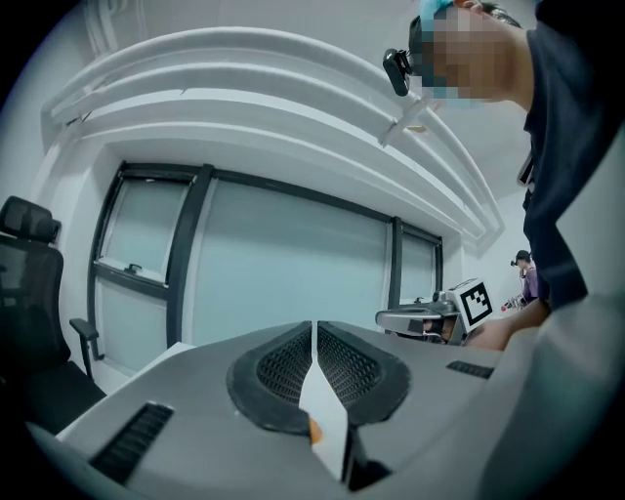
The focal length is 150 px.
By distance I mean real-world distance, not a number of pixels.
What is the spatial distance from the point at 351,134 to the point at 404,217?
0.96m

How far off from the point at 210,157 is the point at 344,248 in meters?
1.23

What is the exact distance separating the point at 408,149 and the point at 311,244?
986 millimetres

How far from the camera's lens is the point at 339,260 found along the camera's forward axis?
1194 mm

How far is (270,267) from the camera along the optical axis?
1.02m

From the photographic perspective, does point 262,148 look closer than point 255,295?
Yes

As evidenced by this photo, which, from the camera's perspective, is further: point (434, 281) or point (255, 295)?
point (434, 281)

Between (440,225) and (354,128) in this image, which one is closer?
(354,128)

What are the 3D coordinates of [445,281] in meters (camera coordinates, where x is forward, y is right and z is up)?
(1.480, 1.679, -0.416)

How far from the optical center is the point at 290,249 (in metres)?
1.08

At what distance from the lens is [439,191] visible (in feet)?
3.71

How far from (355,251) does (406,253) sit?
66.7 cm

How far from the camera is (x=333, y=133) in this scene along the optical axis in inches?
32.08

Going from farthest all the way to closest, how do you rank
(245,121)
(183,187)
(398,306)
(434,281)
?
(434,281)
(398,306)
(183,187)
(245,121)

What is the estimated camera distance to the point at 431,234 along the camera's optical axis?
1.55 m

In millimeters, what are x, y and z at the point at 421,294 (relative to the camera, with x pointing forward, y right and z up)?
(1467, 1265, -534)

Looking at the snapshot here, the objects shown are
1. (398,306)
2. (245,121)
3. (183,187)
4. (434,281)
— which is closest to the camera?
(245,121)

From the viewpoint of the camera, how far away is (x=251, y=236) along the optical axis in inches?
39.53

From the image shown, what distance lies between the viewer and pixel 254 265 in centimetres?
98.6

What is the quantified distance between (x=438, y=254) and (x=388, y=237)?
3.117ft

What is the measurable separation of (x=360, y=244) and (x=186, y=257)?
53.38 inches

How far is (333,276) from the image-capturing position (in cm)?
115.9

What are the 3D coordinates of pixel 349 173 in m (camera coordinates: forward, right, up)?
(0.902, 0.236, 0.505)
